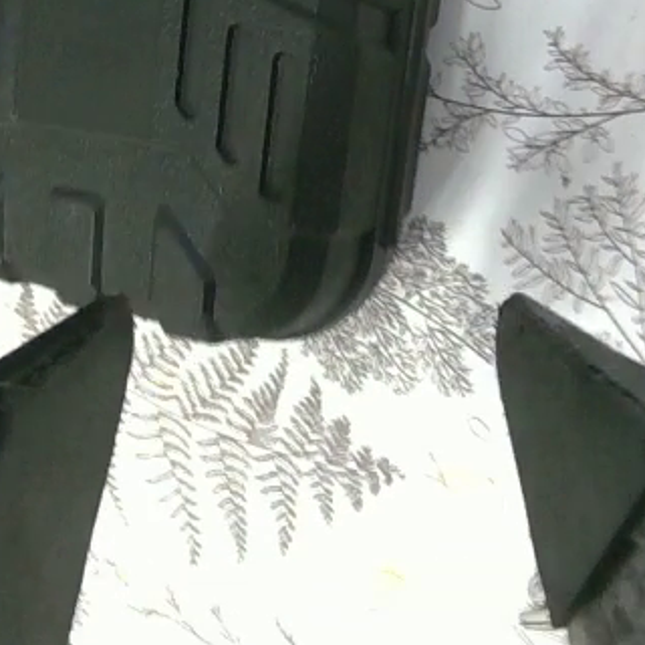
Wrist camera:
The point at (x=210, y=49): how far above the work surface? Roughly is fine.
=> 67 mm
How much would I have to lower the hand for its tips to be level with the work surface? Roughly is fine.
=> 84 mm
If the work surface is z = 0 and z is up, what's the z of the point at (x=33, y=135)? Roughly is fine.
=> 69 mm
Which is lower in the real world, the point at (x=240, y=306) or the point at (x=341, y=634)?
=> the point at (x=341, y=634)
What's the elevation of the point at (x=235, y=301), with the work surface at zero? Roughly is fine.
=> 67 mm
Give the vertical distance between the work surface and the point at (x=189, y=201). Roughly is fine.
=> 68 mm
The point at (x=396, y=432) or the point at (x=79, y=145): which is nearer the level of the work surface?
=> the point at (x=396, y=432)
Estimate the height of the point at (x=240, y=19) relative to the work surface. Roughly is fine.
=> 67 mm
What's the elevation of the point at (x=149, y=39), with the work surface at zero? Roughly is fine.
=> 68 mm
